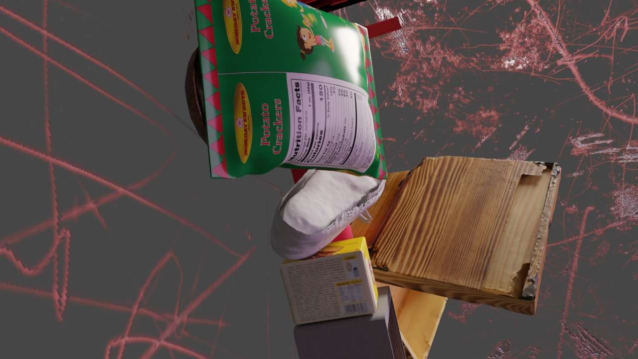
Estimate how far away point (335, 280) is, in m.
0.55
